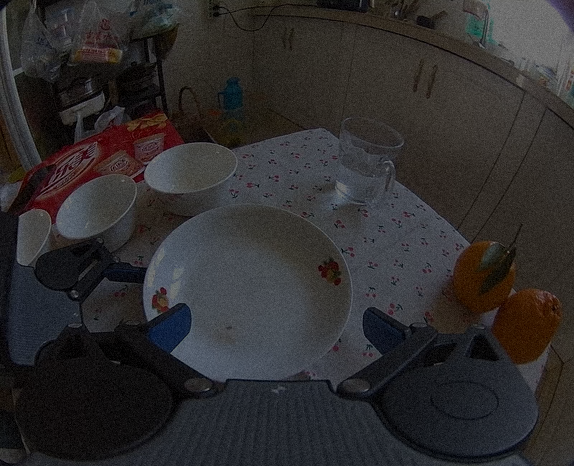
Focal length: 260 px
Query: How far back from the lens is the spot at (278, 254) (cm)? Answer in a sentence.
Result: It's roughly 28.1 cm from the lens.
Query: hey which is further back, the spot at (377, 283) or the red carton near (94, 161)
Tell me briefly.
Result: The red carton near (94, 161).
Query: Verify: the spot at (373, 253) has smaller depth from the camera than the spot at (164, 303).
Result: no
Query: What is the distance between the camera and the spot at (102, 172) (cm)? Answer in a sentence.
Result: The camera is 42.0 cm from the spot at (102, 172).
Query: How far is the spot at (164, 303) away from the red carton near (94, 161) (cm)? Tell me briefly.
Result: Best guess: 43.5 cm.
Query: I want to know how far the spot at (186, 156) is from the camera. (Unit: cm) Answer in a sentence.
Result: I'd estimate 32.6 cm.
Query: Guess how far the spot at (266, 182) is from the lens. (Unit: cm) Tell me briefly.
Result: Roughly 36.0 cm from the viewpoint.
